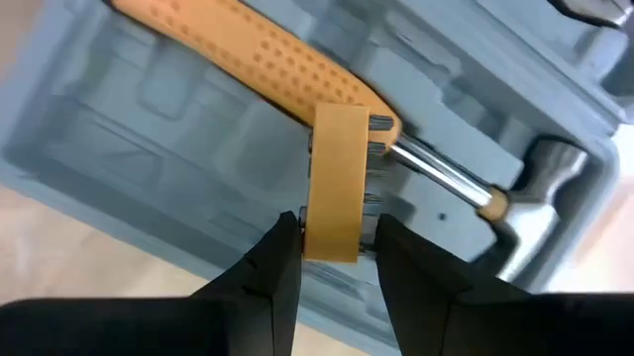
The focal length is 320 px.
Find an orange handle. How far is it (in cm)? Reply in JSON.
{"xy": [232, 35], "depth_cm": 10.0}
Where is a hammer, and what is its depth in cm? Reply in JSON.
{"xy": [518, 212], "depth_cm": 13.1}
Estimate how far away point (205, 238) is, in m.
0.12
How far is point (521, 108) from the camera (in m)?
0.12
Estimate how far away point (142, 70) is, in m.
0.11
